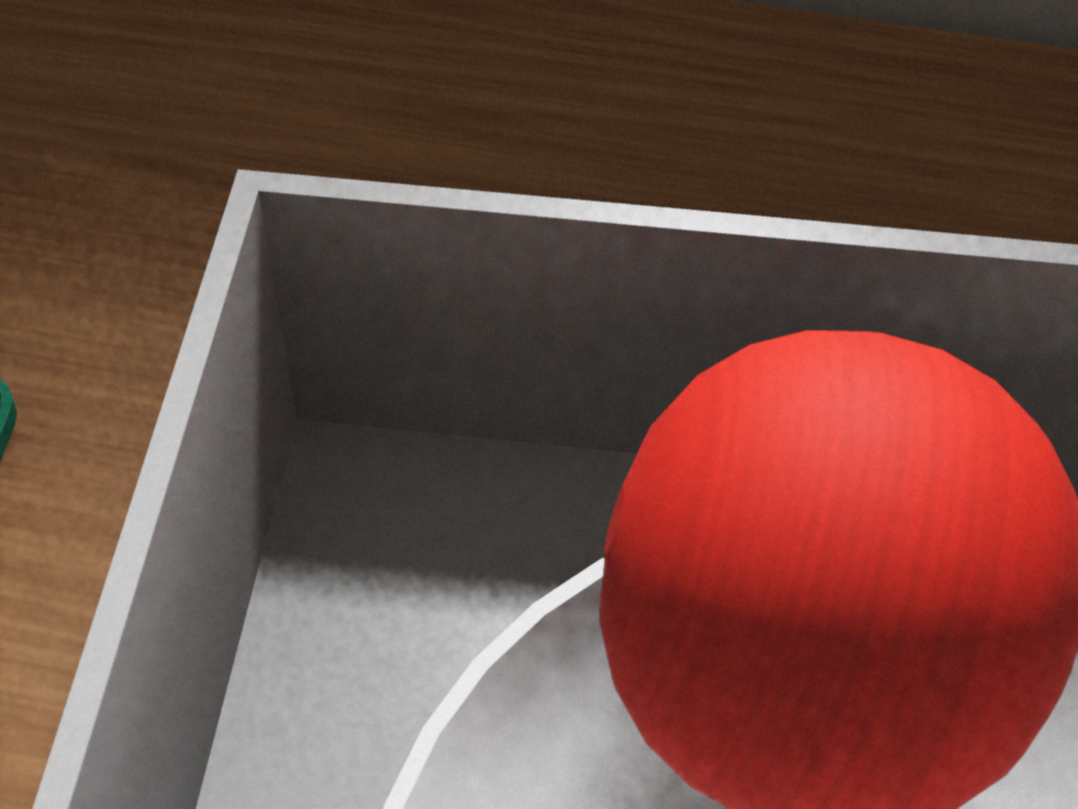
### What's the distance to pixel 209,340 from the camera position in centimetres?
31.8 cm

### Let me know the depth of pixel 555,210. I need it in centimetres.
33.8 cm

### Camera distance of pixel 560,615 in centimetres?
31.7 cm

